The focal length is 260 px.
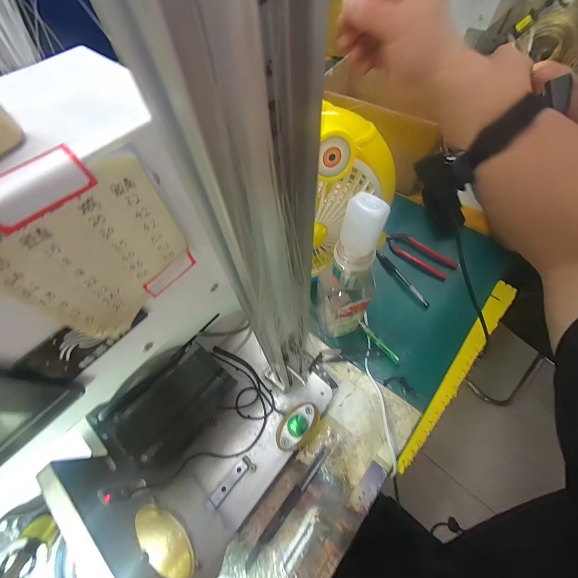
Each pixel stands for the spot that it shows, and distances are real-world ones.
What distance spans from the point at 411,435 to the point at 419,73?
408 millimetres

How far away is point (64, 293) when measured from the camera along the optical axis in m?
0.126

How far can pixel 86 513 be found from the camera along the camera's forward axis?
15.9cm

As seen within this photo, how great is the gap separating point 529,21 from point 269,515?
967mm

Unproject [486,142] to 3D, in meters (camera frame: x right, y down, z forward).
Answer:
(0.192, -0.142, 0.252)

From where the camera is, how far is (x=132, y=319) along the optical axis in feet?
0.524

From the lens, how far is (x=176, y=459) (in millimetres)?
288

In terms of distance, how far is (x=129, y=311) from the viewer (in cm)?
15.8

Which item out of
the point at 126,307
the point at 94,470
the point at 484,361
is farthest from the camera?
the point at 484,361

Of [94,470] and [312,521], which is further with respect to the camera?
[312,521]

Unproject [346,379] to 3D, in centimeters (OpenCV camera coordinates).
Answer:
(8.5, 13.3, 38.1)

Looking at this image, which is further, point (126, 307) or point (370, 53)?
point (370, 53)

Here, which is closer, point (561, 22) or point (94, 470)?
point (94, 470)

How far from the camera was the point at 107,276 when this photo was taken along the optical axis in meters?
0.140

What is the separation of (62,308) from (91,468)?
0.488 ft

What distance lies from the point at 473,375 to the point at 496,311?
78.2 centimetres

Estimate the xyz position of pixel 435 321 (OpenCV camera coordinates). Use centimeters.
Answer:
(25.1, 5.5, 44.5)

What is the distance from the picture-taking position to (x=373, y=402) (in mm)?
357

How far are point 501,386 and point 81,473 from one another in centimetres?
121.4

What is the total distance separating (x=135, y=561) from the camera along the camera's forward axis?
15.8 centimetres

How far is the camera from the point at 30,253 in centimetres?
10.7

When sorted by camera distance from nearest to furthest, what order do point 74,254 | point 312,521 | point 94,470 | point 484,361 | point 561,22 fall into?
point 74,254
point 94,470
point 312,521
point 561,22
point 484,361

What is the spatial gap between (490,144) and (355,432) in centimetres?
35.7
